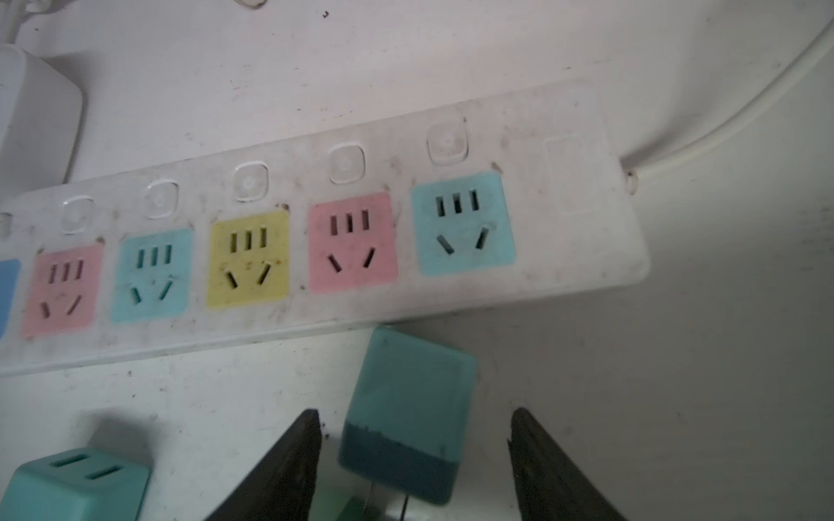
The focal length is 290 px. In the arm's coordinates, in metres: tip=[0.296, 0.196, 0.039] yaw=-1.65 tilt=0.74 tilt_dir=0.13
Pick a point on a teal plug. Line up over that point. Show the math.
Teal plug: pixel (408, 415)
Spot straight below the gripper: (415, 418)
Gap right in the image ~ -0.003 m
Gap up in the image ~ 0.001 m
Image right, in the arm's axes = (cos(yaw), sin(yaw)) = (cos(-1.65), sin(-1.65)) = (-0.079, -0.997)
Image up, in the arm's axes = (-sin(yaw), cos(yaw)) = (0.997, -0.079)
Move = gap right * image right + gap up * image up = -0.003 * (-0.079, -0.997) + 0.001 * (0.997, -0.079) = (0.001, 0.003) m
Target = tip + move = (0.296, 0.196) + (0.001, 0.003) = (0.297, 0.199) m
Distance to move = sqrt(0.001**2 + 0.003**2) = 0.003 m
Lined up before the move (within 0.02 m)? 0.003 < 0.02, so yes
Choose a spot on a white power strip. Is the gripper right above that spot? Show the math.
White power strip: pixel (582, 189)
Spot straight below the gripper: (415, 418)
Gap right in the image ~ 0.061 m
Gap up in the image ~ 0.073 m
Image right, in the arm's axes = (cos(yaw), sin(yaw)) = (cos(-1.65), sin(-1.65)) = (-0.079, -0.997)
Image up, in the arm's axes = (-sin(yaw), cos(yaw)) = (0.997, -0.079)
Move = gap right * image right + gap up * image up = 0.061 * (-0.079, -0.997) + 0.073 * (0.997, -0.079) = (0.068, -0.067) m
Target = tip + move = (0.296, 0.196) + (0.068, -0.067) = (0.364, 0.129) m
Distance to move = sqrt(0.068**2 + (-0.067)**2) = 0.095 m
Lined up (within 0.02 m)? 0.095 >= 0.02, so no
